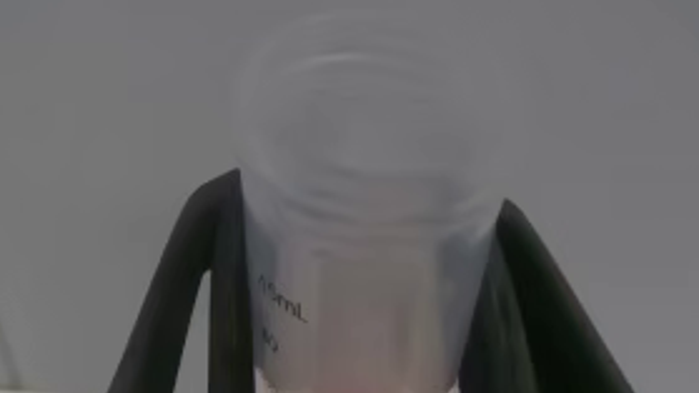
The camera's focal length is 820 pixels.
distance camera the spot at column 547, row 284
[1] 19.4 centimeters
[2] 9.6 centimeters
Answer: 2
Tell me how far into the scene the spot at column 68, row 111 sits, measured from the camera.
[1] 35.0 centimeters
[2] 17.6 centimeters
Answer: 1
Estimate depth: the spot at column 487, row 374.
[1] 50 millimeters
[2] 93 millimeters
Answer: 2
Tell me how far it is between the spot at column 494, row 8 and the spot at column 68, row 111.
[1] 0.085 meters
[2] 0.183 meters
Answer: 2
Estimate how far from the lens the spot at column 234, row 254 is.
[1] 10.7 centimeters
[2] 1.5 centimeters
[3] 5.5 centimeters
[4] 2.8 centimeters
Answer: 1
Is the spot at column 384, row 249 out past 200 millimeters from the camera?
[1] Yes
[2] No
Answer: 2
